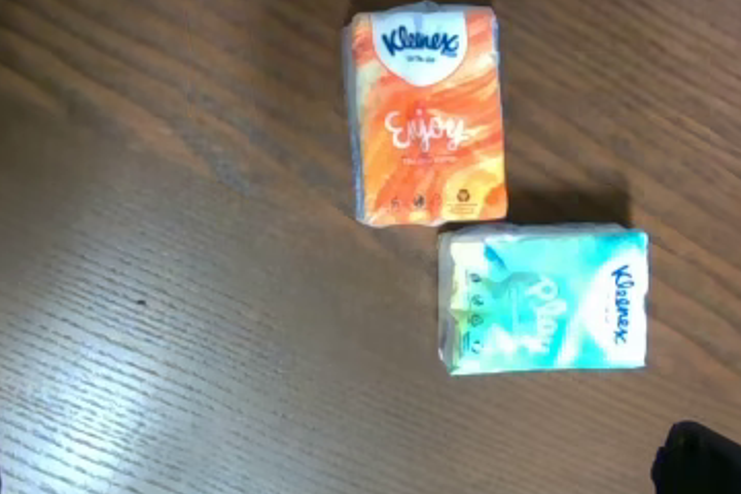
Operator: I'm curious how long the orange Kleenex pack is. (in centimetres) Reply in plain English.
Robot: Roughly 7.6 cm.
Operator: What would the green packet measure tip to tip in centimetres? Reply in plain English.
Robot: Approximately 7.4 cm.
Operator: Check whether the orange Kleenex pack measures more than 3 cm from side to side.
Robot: yes
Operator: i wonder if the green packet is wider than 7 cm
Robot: no
